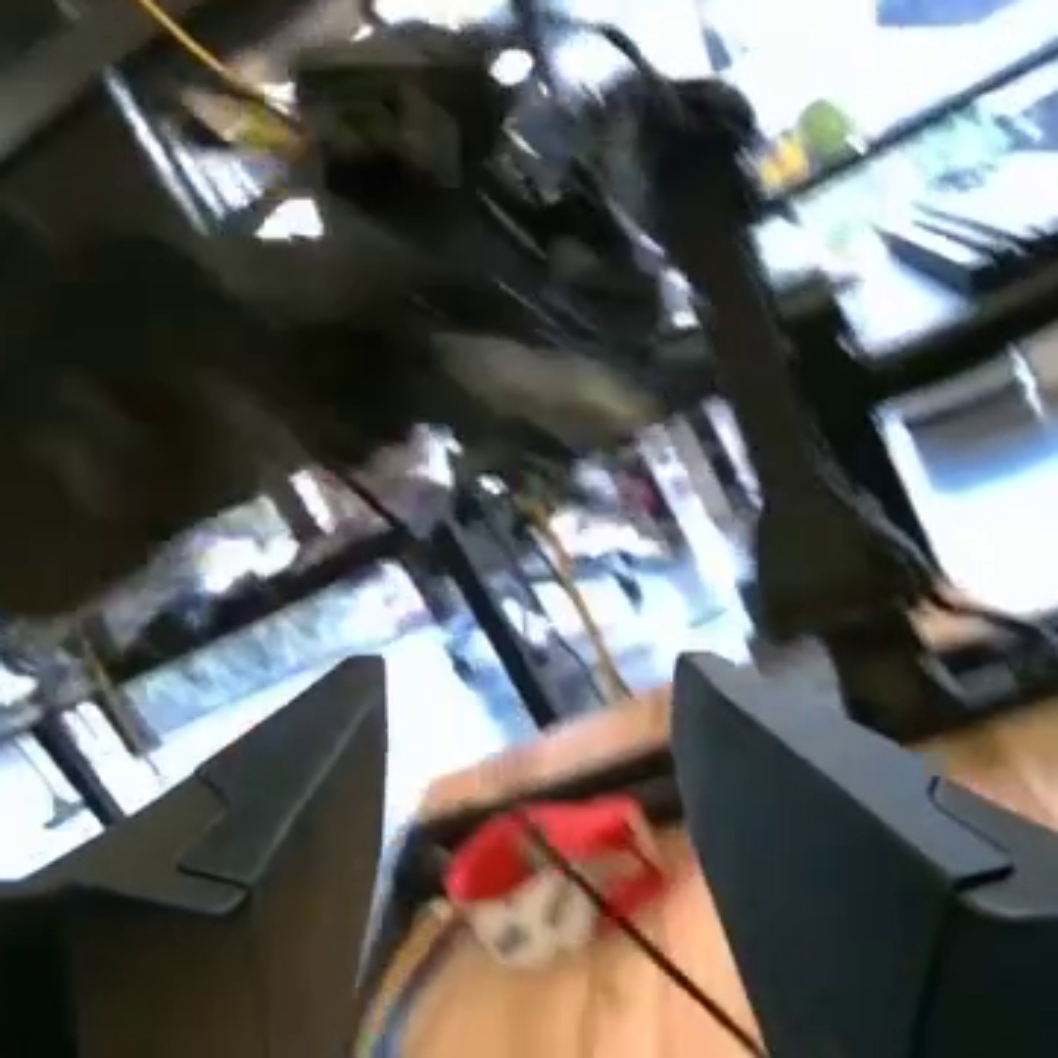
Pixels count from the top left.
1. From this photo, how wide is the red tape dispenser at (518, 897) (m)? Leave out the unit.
0.122
